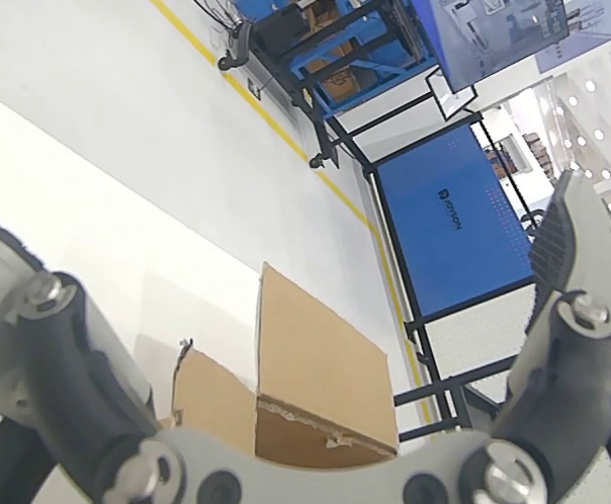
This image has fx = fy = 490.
### Give me the depth of the surface at (x=313, y=133).
A) 6.4 ft
B) 3.7 ft
C) 19.0 ft
D) 11.0 ft
D

### For this image, determine the depth of the surface at (x=274, y=247).
A) 12.4 ft
B) 7.5 ft
B

### Do you think the surface at (x=73, y=194) or the surface at (x=552, y=35) is closer to the camera?
A) the surface at (x=552, y=35)
B) the surface at (x=73, y=194)
B

### the surface at (x=323, y=311) further than 1 ft from cam
A) No
B) Yes
B

### The surface at (x=51, y=96) closer than 3 ft to the lens?
A) No
B) Yes
A

### how far away is the surface at (x=210, y=226) from the camera in this shot
A) 1.3 ft
B) 0.6 ft
C) 6.3 ft
D) 2.9 ft
C

